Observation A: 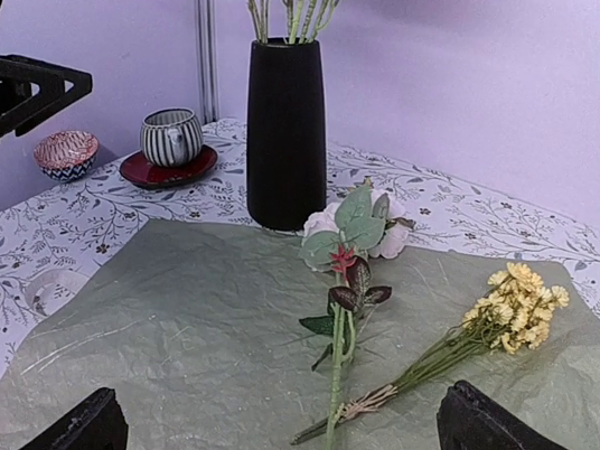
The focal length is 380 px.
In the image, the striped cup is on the left.
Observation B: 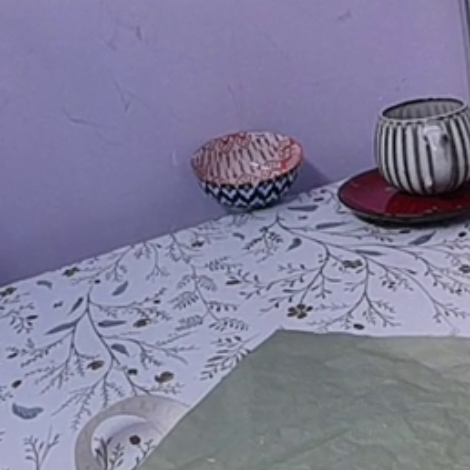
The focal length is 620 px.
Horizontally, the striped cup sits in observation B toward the right.
